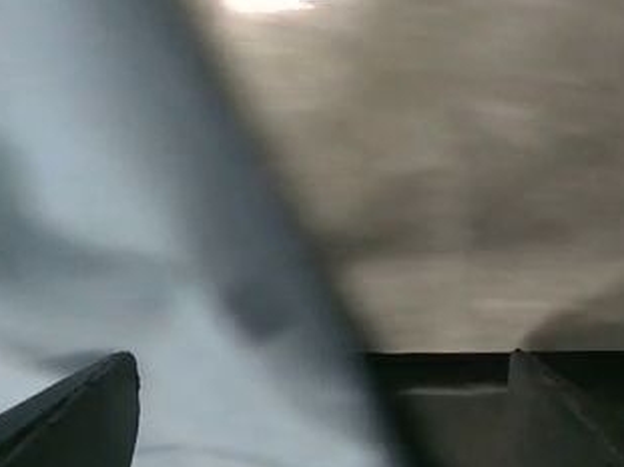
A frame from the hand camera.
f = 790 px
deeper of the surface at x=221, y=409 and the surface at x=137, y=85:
the surface at x=221, y=409
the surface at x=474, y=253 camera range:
13.7 cm
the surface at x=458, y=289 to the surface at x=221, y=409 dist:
7.8 cm
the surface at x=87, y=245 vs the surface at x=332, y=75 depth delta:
6.0 cm
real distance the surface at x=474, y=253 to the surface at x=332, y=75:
3.9 cm
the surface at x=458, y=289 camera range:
14.4 cm
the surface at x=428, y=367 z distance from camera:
16.2 cm
